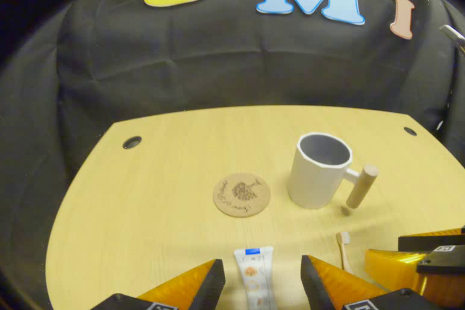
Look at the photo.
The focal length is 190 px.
What depth does the camera see the white cup at in inches? Roughly is fine. Answer: 9 inches
Is it the pale wooden desktop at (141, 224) or the toothpaste tube that's farther from the camera? Answer: the pale wooden desktop
Before I pick it up, is the round cork coaster wider than 2 inches? Answer: yep
